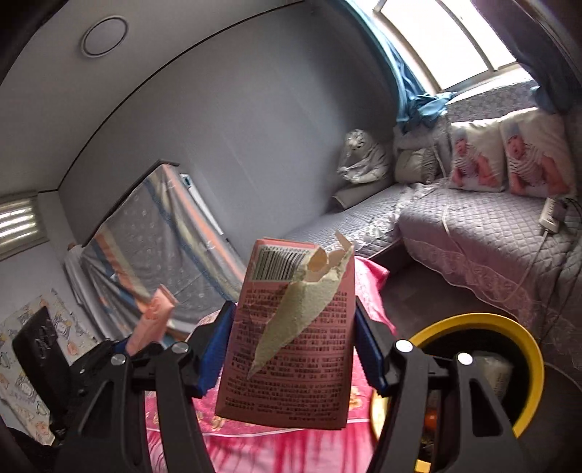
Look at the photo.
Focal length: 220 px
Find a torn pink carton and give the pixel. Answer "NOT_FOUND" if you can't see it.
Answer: column 291, row 345
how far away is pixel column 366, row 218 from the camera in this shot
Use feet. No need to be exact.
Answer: 5
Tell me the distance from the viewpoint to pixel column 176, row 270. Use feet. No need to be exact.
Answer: 6
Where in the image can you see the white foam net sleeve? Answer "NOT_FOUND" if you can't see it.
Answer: NOT_FOUND
